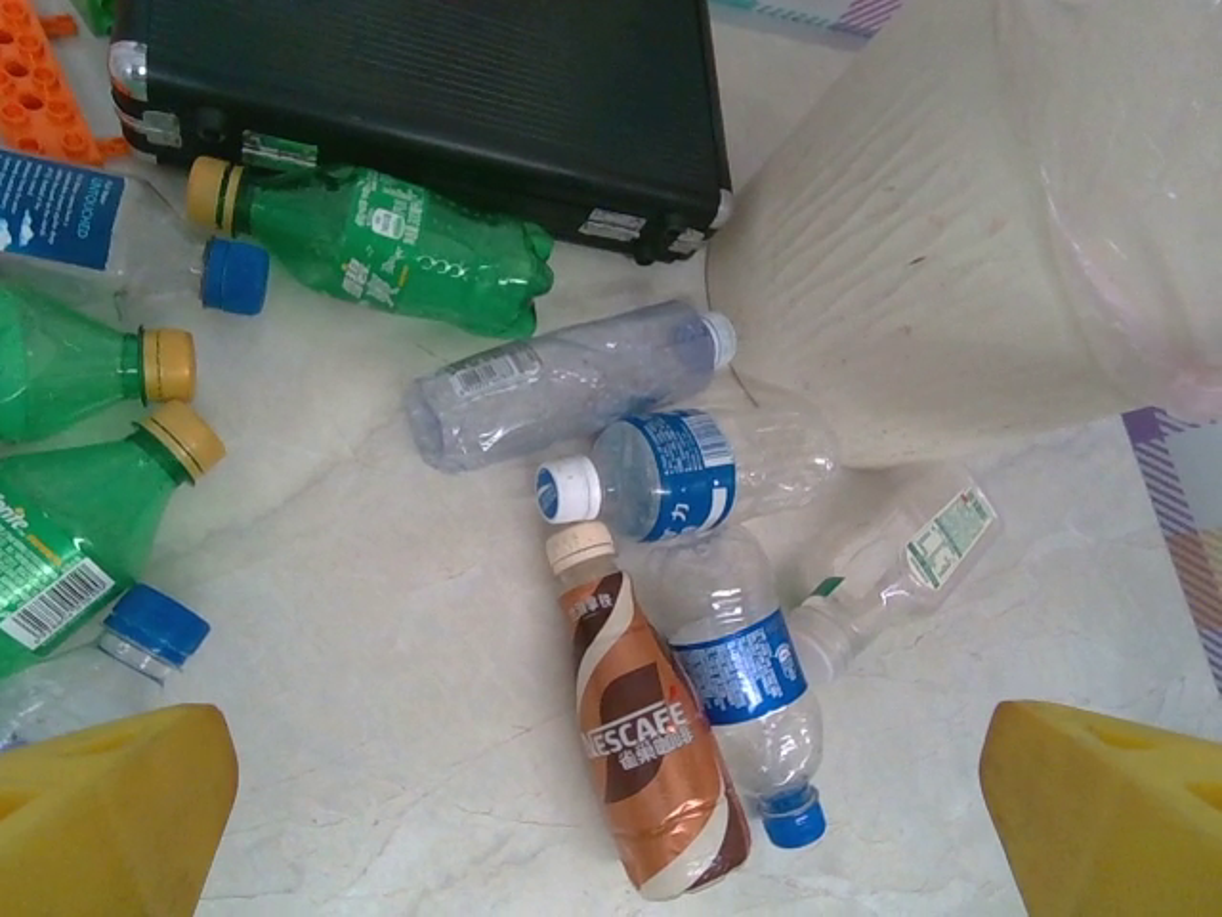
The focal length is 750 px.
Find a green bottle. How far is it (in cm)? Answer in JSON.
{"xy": [367, 237], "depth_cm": 32.4}
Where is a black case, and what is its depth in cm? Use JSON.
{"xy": [566, 115], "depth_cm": 37.8}
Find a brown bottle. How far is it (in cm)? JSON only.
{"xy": [673, 810], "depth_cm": 31.3}
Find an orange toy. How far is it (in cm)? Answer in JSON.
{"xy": [44, 123], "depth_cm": 31.6}
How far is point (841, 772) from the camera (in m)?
0.420
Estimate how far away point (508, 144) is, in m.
0.359
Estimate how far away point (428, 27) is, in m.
0.357
